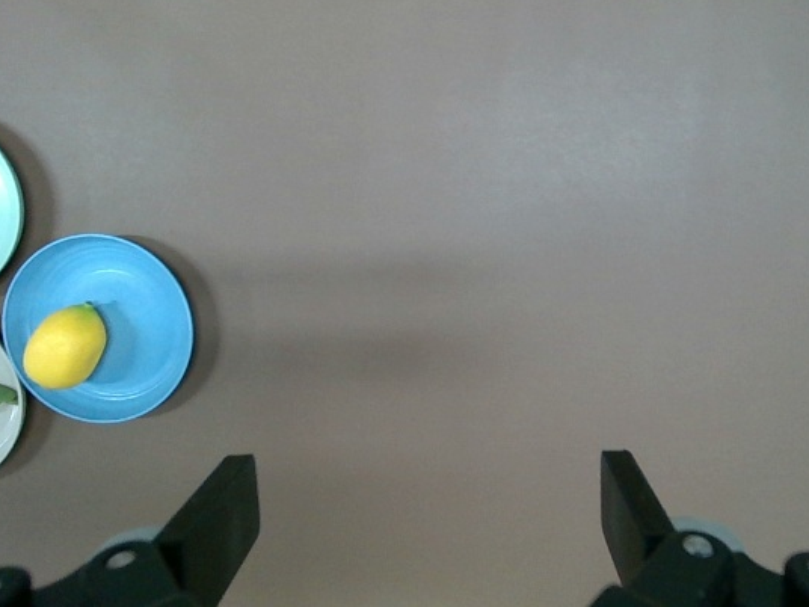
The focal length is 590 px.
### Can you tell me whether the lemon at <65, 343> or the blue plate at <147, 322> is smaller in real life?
The lemon

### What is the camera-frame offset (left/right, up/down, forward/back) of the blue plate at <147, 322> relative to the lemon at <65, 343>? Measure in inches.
Right by 1.9 inches, up by 0.5 inches and forward by 2.1 inches

